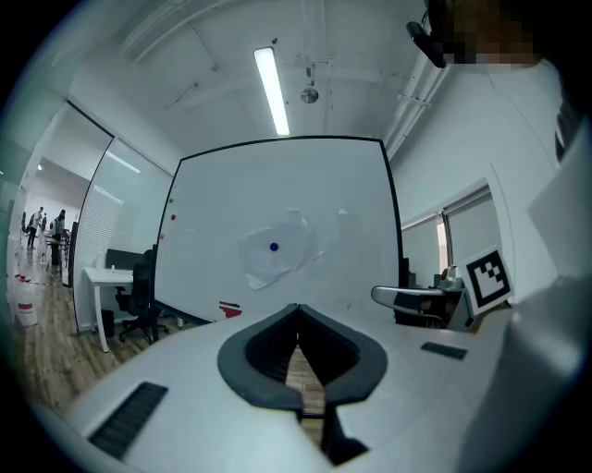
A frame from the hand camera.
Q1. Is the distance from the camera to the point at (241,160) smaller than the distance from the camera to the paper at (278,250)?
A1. no

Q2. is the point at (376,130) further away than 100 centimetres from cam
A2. yes

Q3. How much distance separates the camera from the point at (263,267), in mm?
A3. Looks like 505 millimetres.

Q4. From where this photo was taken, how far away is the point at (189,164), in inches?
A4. 26.4 inches, roughly.

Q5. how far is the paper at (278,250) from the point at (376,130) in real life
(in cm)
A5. 294.9 centimetres

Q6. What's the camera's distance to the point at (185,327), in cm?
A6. Looks like 150.4 centimetres.

